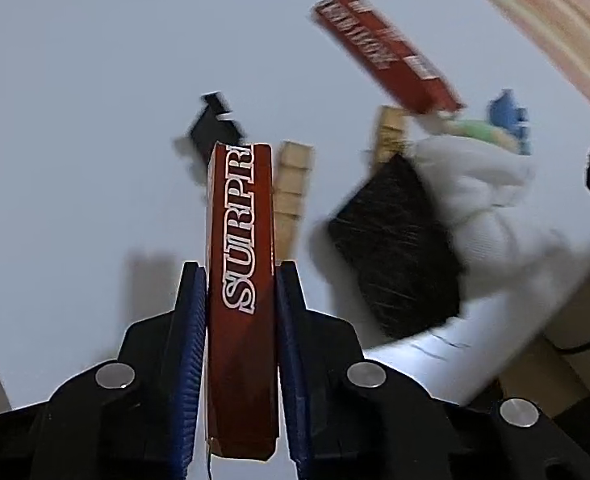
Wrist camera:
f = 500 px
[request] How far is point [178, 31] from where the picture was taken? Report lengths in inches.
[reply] ~8.9 in
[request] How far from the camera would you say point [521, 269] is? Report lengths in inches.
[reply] ~7.1 in
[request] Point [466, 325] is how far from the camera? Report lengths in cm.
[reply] ~18.8 cm
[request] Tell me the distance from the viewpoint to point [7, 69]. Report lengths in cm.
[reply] ~19.4 cm
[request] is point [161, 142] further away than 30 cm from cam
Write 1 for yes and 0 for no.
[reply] 0
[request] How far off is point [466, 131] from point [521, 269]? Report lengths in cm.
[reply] ~6.9 cm
